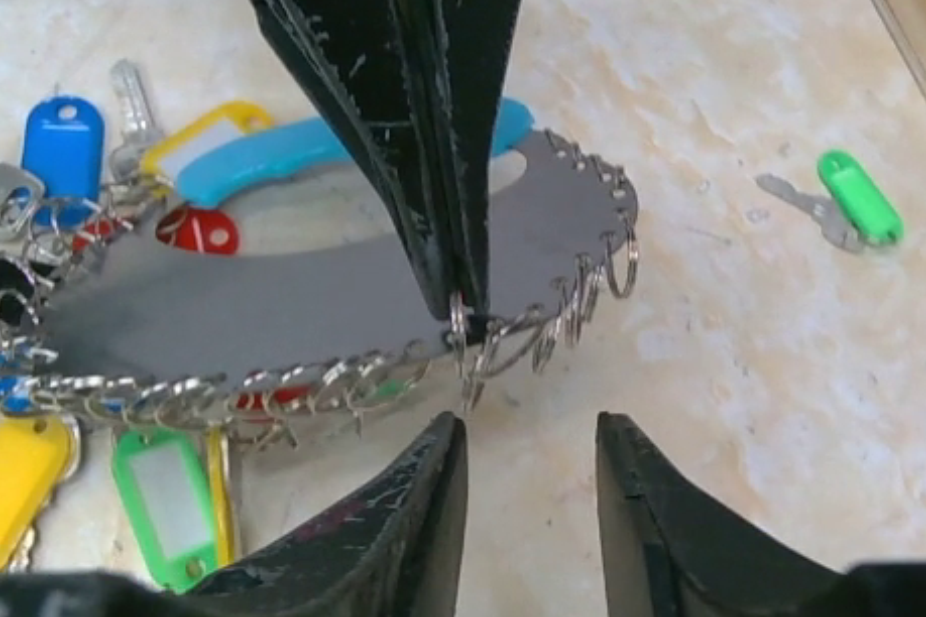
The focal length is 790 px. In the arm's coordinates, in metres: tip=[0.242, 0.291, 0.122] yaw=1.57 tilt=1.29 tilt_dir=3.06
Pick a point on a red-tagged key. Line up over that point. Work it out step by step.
Red-tagged key: at (190, 228)
Where the gripper would land: (441, 518)
Gap right in the picture ≈ -0.086 m
Gap up in the picture ≈ 0.082 m
Picture right, in the arm's axes = (cos(yaw), sin(yaw)) = (cos(1.57), sin(1.57)) = (0.001, 1.000)
Picture up, in the arm's axes = (-sin(yaw), cos(yaw)) = (-1.000, 0.001)
Move = gap right × picture right + gap up × picture up = -0.086 × (0.001, 1.000) + 0.082 × (-1.000, 0.001) = (-0.082, -0.086) m
Target = tip + move = (0.242, 0.291) + (-0.082, -0.086) = (0.160, 0.205) m
Length of the move = √((-0.082)² + (-0.086)²) = 0.119 m
Already lined up (within 0.02 m)? 0.119 ≥ 0.02, so no
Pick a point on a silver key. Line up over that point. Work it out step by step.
Silver key: at (836, 228)
Where the gripper would land: (441, 518)
Gap right in the picture ≈ 0.157 m
Gap up in the picture ≈ 0.125 m
Picture right, in the arm's axes = (cos(yaw), sin(yaw)) = (cos(1.57), sin(1.57)) = (0.001, 1.000)
Picture up, in the arm's axes = (-sin(yaw), cos(yaw)) = (-1.000, 0.001)
Move = gap right × picture right + gap up × picture up = 0.157 × (0.001, 1.000) + 0.125 × (-1.000, 0.001) = (-0.125, 0.157) m
Target = tip + move = (0.242, 0.291) + (-0.125, 0.157) = (0.117, 0.448) m
Length of the move = √((-0.125)² + 0.157²) = 0.201 m
Already lined up (within 0.02 m)? 0.201 ≥ 0.02, so no
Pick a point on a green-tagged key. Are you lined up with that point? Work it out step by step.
Green-tagged key: at (854, 192)
Where the gripper would land: (441, 518)
Gap right in the picture ≈ 0.164 m
Gap up in the picture ≈ 0.141 m
Picture right, in the arm's axes = (cos(yaw), sin(yaw)) = (cos(1.57), sin(1.57)) = (0.001, 1.000)
Picture up, in the arm's axes = (-sin(yaw), cos(yaw)) = (-1.000, 0.001)
Move = gap right × picture right + gap up × picture up = 0.164 × (0.001, 1.000) + 0.141 × (-1.000, 0.001) = (-0.141, 0.164) m
Target = tip + move = (0.242, 0.291) + (-0.141, 0.164) = (0.101, 0.455) m
Length of the move = √((-0.141)² + 0.164²) = 0.216 m
Lined up (within 0.02 m)? 0.216 ≥ 0.02, so no
